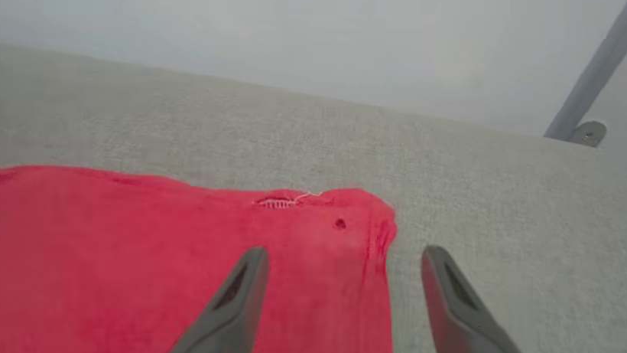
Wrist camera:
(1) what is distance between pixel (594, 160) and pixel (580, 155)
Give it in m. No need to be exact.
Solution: Just about 0.01 metres.
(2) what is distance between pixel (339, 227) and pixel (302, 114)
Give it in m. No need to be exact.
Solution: Just about 0.12 metres.
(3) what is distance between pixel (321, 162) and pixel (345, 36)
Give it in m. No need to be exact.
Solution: Just about 0.26 metres.
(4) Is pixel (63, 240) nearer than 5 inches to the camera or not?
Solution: no
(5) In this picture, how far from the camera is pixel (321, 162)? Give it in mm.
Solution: Roughly 262 millimetres.
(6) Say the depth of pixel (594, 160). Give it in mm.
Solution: Its depth is about 278 millimetres.
